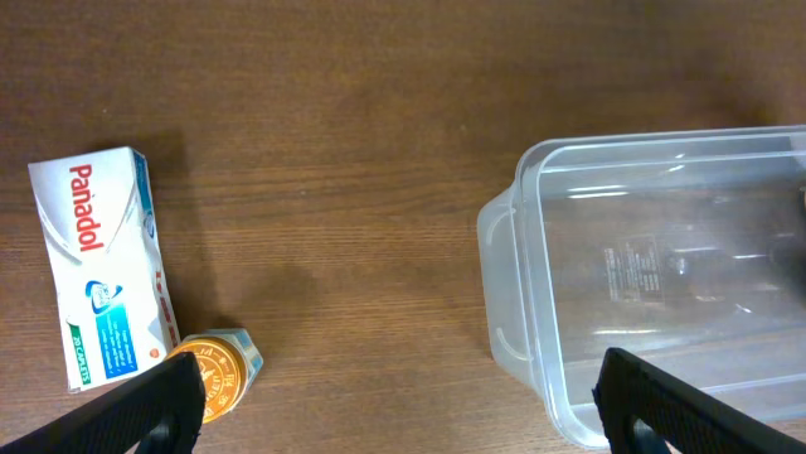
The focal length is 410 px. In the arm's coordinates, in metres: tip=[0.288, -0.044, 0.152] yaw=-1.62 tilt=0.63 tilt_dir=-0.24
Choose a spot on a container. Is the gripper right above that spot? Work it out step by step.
Container: at (222, 347)
Going straight down, the gripper lands at: (367, 323)
Gap right in the image ≈ -0.070 m
Gap up in the image ≈ -0.007 m
Image right, in the arm's axes = (cos(yaw), sin(yaw)) = (cos(-1.62), sin(-1.62)) = (-0.049, -0.999)
Image up, in the arm's axes = (-sin(yaw), cos(yaw)) = (0.999, -0.049)
Move = gap right * image right + gap up * image up = -0.070 * (-0.049, -0.999) + (-0.007) * (0.999, -0.049) = (-0.004, 0.070) m
Goal = tip + move = (0.288, -0.044) + (-0.004, 0.070) = (0.284, 0.026) m
Distance to move = sqrt((-0.004)^2 + 0.070^2) = 0.070 m
Lined up (within 0.02 m)? 0.070 >= 0.02, so no
